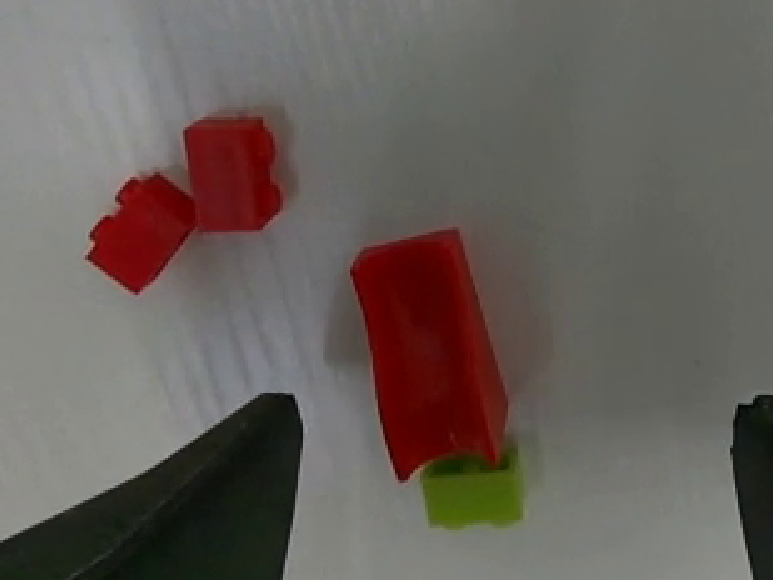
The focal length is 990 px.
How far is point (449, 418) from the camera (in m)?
0.151
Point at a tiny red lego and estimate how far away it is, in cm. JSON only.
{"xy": [231, 151], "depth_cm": 14.4}
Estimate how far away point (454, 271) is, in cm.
14.9
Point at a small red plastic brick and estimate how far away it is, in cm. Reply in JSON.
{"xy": [439, 381], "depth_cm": 15.1}
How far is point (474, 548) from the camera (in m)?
0.173
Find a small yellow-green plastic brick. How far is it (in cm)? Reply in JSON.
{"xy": [466, 488], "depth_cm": 16.2}
